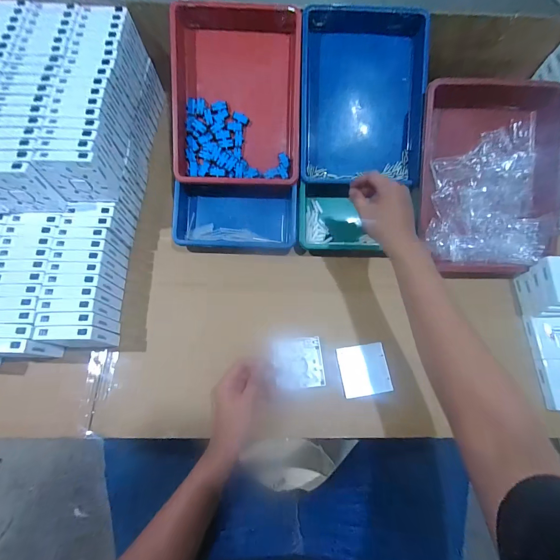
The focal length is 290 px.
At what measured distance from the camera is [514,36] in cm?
59.6

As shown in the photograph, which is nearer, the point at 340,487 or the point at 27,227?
the point at 340,487

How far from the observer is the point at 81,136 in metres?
0.461

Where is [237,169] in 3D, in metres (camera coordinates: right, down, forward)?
(-0.082, -0.218, 0.575)

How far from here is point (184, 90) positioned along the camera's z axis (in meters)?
0.563

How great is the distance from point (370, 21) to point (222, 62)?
29.0cm

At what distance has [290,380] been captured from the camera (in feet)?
1.622

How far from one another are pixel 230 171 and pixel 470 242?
502 mm

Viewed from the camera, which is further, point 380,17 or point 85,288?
point 380,17

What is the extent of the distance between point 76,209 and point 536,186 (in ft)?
2.886

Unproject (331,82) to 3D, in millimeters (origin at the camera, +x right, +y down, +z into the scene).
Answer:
(102, -388, 572)

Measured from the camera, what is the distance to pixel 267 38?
57.2cm

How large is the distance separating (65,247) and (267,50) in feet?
1.729

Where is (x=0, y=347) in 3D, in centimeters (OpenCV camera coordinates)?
(-41.7, 10.2, 43.9)

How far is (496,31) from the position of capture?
2.025 feet

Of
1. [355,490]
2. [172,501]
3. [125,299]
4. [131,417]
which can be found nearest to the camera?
[172,501]

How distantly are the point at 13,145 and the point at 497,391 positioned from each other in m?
0.756

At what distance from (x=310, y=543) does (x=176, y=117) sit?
72.3 centimetres

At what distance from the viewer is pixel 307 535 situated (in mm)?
390

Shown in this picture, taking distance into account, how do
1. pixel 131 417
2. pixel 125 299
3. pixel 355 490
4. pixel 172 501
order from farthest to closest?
1. pixel 125 299
2. pixel 131 417
3. pixel 355 490
4. pixel 172 501

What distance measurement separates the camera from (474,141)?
560mm

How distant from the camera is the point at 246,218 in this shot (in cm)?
60.1

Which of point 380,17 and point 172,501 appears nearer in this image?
point 172,501
